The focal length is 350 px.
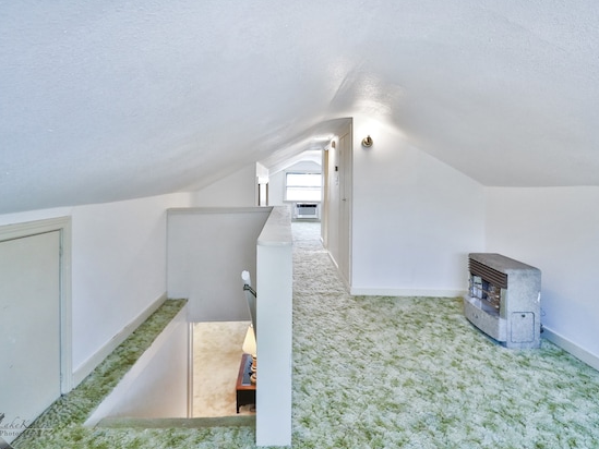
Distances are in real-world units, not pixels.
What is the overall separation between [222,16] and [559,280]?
286 cm

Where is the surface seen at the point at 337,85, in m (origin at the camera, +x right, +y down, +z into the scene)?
(0.26, -0.95, 2.40)

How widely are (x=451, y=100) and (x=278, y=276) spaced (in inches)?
59.8

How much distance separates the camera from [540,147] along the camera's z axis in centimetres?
211

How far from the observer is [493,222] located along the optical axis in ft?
11.3

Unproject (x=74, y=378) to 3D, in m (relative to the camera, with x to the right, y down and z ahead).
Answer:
(-1.29, 0.89, 2.08)

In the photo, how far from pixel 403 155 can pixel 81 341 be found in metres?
3.18

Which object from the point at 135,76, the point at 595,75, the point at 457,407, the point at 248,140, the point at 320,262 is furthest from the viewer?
the point at 320,262

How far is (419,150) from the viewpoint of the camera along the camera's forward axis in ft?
11.9

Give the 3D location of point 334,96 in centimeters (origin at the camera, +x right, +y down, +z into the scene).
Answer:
(28, -100, 274)

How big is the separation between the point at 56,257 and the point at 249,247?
6.47 feet

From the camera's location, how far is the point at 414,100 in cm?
243

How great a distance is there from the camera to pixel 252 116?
217 cm

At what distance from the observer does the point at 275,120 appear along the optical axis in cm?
265

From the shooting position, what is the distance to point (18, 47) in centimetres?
69

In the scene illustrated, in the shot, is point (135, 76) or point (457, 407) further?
point (457, 407)

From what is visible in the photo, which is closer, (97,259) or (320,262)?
(97,259)

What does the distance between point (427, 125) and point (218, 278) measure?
251cm

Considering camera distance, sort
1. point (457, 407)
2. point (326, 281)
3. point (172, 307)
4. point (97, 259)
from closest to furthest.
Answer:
point (457, 407), point (97, 259), point (172, 307), point (326, 281)

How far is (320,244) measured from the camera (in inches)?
279

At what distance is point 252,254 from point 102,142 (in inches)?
98.9

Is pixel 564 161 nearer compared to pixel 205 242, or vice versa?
pixel 564 161

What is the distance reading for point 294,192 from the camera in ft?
37.5
